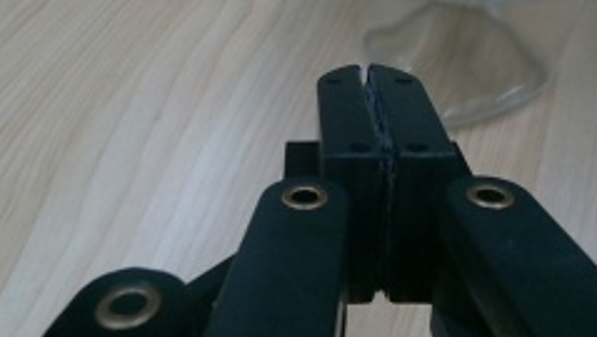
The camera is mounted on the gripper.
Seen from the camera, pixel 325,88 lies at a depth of 11.4 cm.
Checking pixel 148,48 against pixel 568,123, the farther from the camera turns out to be pixel 148,48.
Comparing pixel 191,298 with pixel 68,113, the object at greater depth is pixel 68,113.
